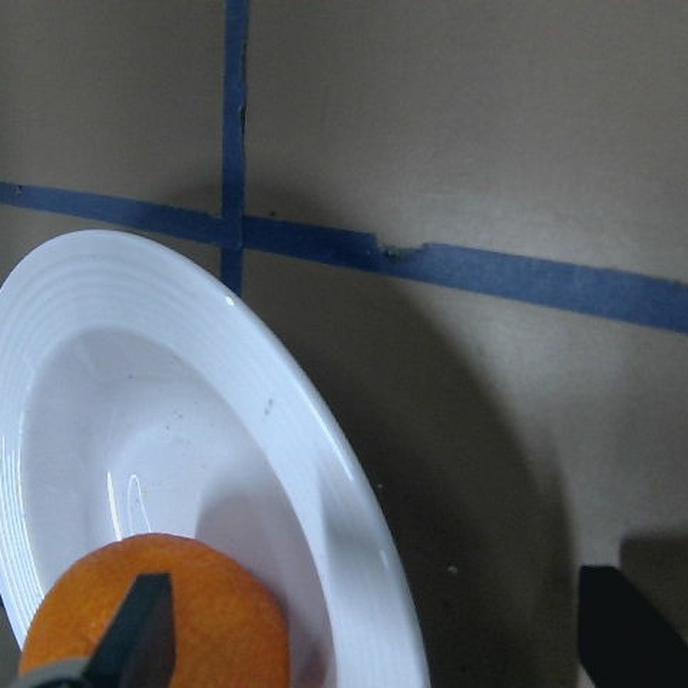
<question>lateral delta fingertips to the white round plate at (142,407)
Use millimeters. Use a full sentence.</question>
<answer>The lateral move that lines the hand up with the white round plate at (142,407) is 75 millimeters left.</answer>
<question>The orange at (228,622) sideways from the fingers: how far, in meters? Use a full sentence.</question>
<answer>The arm's lateral step to align the jaws with the orange at (228,622) is 0.037 meters left.</answer>
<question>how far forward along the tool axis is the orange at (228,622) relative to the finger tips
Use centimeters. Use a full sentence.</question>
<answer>For the fingertips to be even with the orange at (228,622), the arm must advance 1.7 centimeters.</answer>
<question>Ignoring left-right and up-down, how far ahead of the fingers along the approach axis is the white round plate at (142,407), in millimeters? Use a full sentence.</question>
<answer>The fingertips would draw level with the white round plate at (142,407) after a forward move of 73 millimeters.</answer>
